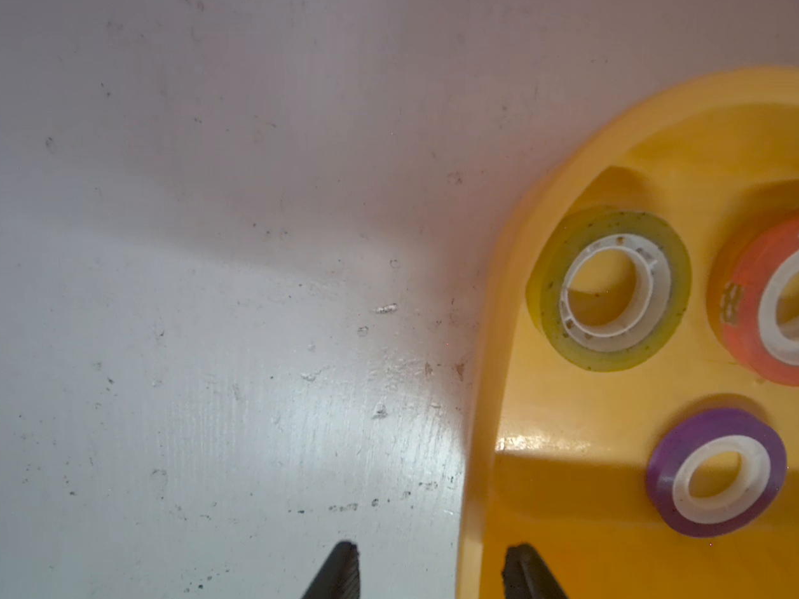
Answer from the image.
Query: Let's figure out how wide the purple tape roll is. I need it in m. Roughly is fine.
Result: 0.05 m
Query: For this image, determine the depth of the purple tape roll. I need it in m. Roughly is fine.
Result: 0.16 m
